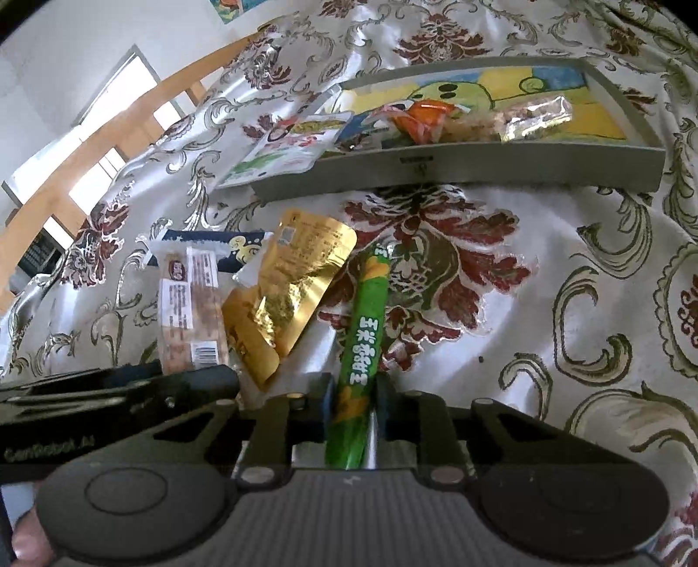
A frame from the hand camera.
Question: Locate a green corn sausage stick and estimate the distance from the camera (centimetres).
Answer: (364,331), 15.1 centimeters

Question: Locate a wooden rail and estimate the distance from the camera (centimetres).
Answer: (144,104), 46.9 centimeters

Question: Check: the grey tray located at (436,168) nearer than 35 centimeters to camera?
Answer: yes

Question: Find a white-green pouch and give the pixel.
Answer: (279,152)

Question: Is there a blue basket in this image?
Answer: no

